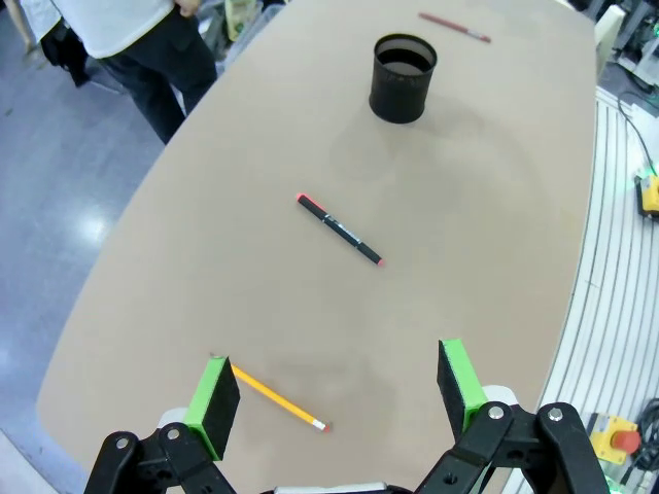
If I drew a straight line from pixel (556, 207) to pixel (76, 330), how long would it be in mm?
696 mm
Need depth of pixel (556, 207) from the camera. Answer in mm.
460 mm
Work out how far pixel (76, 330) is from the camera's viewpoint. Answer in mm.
430 mm
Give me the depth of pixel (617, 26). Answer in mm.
721 mm
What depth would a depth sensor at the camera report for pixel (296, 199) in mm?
473 mm
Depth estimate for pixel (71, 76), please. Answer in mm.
1753 mm
